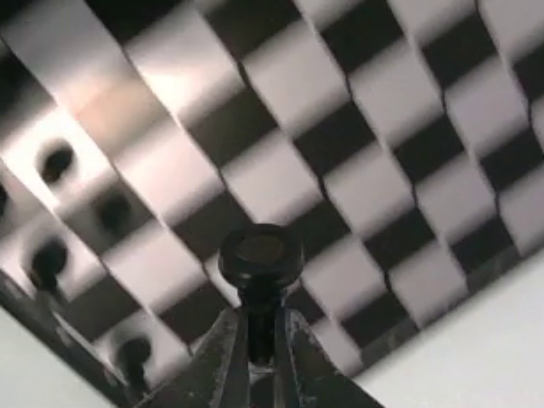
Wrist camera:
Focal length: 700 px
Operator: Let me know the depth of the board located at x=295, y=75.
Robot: 28.0 centimetres.
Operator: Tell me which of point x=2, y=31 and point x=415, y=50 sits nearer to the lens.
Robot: Point x=2, y=31.
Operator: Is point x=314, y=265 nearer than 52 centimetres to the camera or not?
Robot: Yep.
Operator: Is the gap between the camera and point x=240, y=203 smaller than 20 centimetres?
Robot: Nope.
